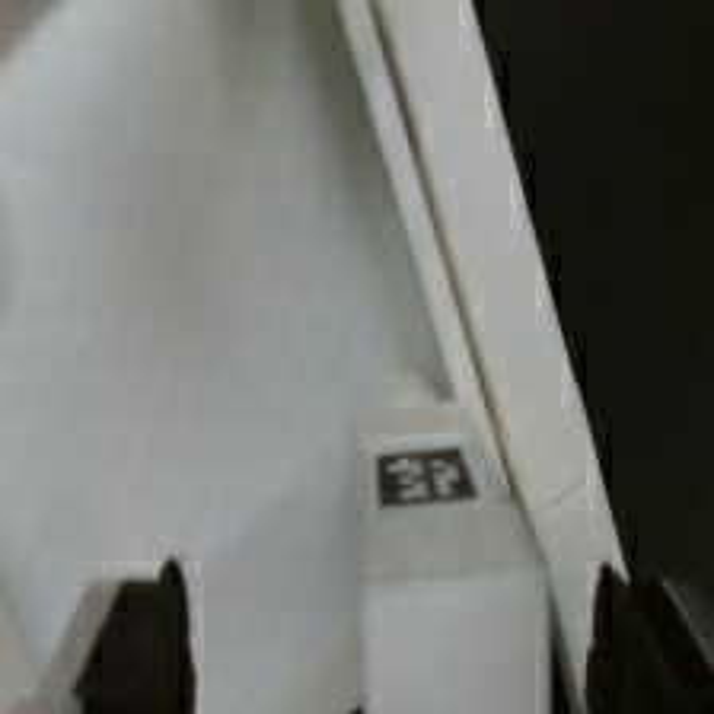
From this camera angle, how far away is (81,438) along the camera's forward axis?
0.544 ft

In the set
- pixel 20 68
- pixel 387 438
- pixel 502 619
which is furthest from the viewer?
pixel 20 68

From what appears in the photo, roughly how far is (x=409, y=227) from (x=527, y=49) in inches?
2.13

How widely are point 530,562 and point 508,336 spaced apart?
61 millimetres

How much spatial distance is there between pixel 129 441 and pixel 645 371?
17.0cm

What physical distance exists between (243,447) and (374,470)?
0.222ft

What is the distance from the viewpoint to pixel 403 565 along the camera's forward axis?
87mm

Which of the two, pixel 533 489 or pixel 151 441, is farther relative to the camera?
pixel 151 441

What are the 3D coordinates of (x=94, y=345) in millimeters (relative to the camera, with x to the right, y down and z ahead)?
(-86, -1, 163)

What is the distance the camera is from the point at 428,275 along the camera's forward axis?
5.34 inches

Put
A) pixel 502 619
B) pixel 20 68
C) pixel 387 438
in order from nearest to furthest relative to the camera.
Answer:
pixel 502 619, pixel 387 438, pixel 20 68

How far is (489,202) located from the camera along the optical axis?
0.13m

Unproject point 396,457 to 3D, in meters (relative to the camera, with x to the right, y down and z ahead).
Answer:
(0.008, 0.014, 0.118)

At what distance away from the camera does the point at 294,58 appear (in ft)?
0.50

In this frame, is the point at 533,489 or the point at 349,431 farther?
the point at 349,431

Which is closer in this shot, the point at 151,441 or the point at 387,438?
the point at 387,438

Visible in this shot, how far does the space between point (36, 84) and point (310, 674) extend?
0.440ft

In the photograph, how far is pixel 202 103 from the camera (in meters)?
0.15

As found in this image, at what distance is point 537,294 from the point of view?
138 mm

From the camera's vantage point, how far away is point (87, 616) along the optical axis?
7.5 cm

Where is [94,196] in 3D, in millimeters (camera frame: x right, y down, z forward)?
(-83, -27, 157)

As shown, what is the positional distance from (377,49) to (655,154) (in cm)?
9.3

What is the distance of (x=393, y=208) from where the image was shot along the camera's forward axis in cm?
15.9
